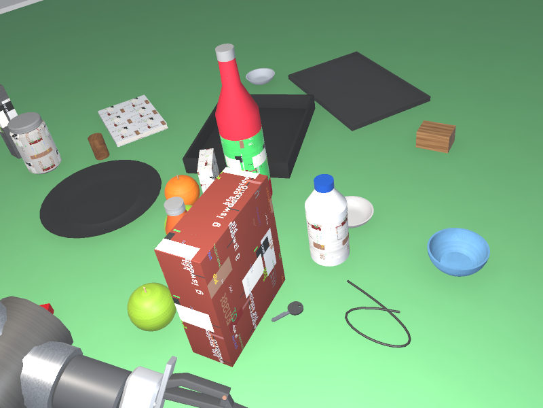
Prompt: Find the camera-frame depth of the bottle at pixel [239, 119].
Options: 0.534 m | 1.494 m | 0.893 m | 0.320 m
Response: 0.893 m

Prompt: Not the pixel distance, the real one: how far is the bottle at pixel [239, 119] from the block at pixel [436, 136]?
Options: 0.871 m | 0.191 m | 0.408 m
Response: 0.408 m

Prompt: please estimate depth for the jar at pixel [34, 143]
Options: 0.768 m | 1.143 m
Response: 1.143 m

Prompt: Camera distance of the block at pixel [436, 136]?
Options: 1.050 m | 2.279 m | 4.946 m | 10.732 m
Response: 1.050 m

